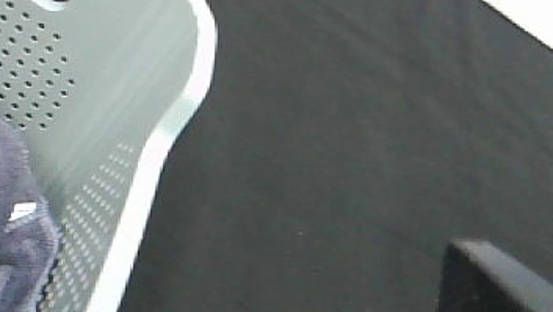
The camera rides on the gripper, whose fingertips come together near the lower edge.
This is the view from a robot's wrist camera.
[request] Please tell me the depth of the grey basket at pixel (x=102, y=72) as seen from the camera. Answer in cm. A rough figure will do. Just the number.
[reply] 44
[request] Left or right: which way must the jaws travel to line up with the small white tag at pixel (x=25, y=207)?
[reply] left
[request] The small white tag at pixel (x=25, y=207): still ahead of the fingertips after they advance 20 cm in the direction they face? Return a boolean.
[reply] true
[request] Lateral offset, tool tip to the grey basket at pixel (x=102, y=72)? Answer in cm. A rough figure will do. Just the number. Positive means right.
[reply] -5
